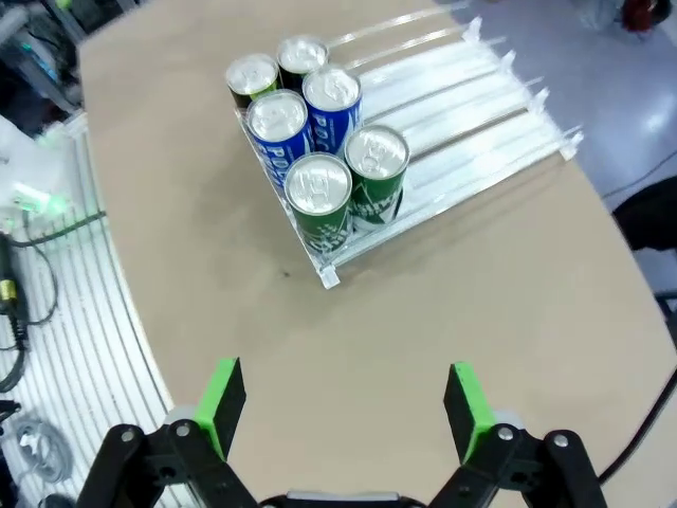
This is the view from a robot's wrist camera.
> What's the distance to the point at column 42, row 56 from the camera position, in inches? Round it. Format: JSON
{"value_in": 50}
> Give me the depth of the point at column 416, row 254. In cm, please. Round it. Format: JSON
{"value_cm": 42}
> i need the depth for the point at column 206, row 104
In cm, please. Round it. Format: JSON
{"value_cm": 48}
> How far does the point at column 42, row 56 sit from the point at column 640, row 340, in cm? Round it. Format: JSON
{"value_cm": 235}
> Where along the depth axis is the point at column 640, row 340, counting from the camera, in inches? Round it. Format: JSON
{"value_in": 15}
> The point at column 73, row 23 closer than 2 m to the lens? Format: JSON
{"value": true}
